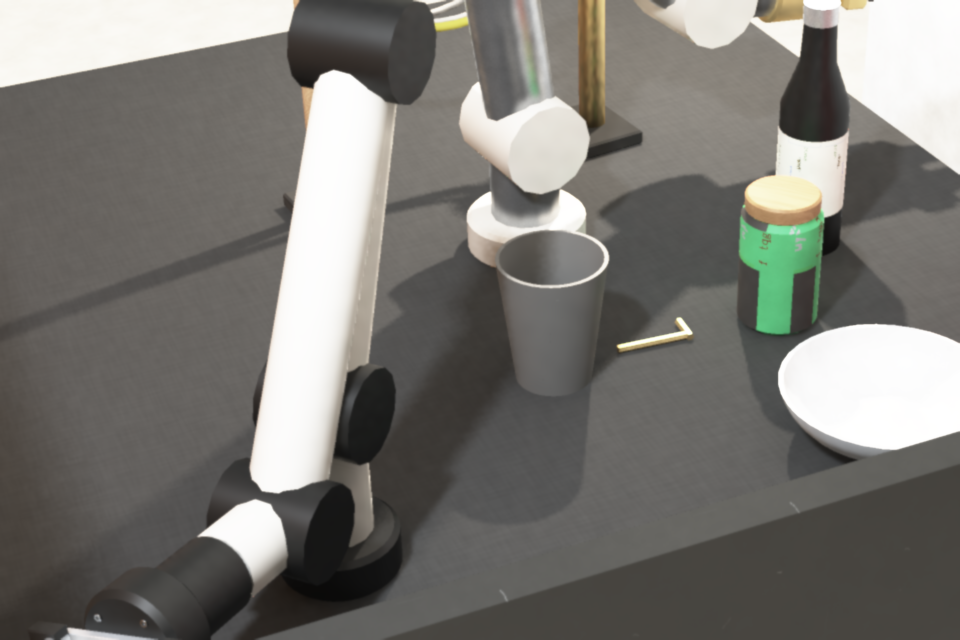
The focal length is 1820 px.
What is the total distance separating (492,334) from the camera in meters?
1.54

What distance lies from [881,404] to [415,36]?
513 millimetres

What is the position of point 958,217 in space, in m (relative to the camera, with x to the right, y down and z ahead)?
(0.440, -0.094, 1.672)

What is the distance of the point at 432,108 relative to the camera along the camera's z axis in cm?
190.4

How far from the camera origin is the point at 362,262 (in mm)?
1162

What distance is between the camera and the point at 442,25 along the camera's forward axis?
168.6 cm

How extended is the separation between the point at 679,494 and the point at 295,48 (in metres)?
0.45

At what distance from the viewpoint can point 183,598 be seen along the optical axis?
1.05 m

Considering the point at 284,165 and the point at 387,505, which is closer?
the point at 387,505

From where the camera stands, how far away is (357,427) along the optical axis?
1.19 metres

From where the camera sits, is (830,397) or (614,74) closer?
(830,397)

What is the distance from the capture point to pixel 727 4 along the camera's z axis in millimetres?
1637

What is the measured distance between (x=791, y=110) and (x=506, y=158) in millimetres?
248

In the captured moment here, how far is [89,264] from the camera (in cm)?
166.1

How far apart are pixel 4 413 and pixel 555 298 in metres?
0.46

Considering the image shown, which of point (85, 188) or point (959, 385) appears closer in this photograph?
point (959, 385)

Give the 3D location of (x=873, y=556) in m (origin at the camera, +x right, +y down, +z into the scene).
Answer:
(0.168, 0.101, 0.775)
